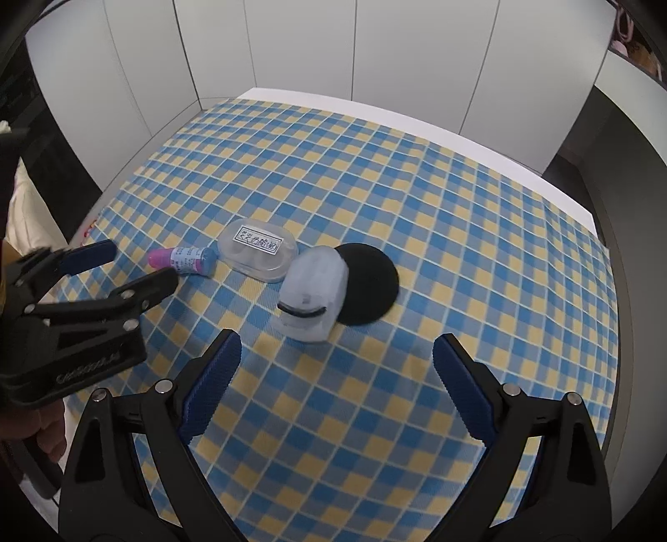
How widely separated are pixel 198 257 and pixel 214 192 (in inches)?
3.23

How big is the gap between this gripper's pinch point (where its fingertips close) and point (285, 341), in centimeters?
3.9

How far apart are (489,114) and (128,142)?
1562 mm

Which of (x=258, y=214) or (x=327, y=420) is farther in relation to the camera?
(x=258, y=214)

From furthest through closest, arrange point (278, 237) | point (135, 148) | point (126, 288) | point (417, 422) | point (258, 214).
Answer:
point (135, 148) → point (258, 214) → point (278, 237) → point (417, 422) → point (126, 288)

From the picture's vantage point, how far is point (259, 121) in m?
0.265

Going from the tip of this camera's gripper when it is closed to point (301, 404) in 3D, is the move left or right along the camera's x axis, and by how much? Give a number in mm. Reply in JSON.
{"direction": "left", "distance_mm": 20}

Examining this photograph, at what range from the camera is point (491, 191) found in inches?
8.45

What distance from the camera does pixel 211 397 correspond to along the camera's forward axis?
0.078 m

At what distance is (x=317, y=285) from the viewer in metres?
0.142

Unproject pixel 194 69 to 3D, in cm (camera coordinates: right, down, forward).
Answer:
(-74.5, -102.8, 91.5)

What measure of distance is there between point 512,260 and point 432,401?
5.21 inches

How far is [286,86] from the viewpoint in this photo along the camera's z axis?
3.105 feet

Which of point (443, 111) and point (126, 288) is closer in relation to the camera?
point (126, 288)

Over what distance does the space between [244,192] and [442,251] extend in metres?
0.170

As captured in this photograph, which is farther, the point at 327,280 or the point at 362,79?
the point at 362,79

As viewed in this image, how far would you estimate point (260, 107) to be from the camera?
284 millimetres

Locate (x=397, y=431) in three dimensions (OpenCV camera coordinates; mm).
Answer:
(37, 99, 124)

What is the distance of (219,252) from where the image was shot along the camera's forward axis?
0.178 metres

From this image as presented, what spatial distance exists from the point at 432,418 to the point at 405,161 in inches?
8.55

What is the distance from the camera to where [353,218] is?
0.194 metres

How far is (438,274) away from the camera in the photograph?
0.566ft

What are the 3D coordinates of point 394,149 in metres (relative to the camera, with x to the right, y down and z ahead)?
(0.061, -0.115, 0.237)

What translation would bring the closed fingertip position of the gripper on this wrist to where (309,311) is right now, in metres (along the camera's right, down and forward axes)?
(-0.014, -0.010, 0.008)

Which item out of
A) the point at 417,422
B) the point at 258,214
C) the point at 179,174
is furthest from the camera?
the point at 179,174

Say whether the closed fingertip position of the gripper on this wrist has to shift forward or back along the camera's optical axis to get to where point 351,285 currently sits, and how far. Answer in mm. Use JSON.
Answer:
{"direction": "forward", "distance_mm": 30}

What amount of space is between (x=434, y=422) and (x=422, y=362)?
4.1 cm
